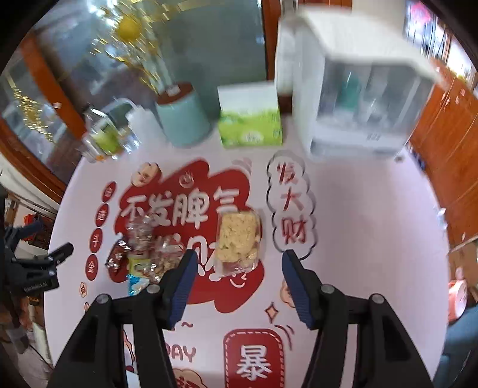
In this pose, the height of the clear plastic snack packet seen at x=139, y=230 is 3.1 cm.
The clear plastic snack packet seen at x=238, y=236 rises 3.0 cm from the tabletop.
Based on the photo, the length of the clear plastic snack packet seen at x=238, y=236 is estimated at 9.8 cm.
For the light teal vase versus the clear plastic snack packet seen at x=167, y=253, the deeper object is the light teal vase.
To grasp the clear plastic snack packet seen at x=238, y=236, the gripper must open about 6.5 cm.
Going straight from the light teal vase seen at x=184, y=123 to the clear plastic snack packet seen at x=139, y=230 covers 24.1 cm.
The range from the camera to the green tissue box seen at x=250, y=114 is 33.9 cm.
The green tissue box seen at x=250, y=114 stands 10.7 cm high.
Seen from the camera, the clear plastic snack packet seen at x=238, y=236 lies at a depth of 27.0 cm.
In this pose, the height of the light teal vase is 12.6 cm.
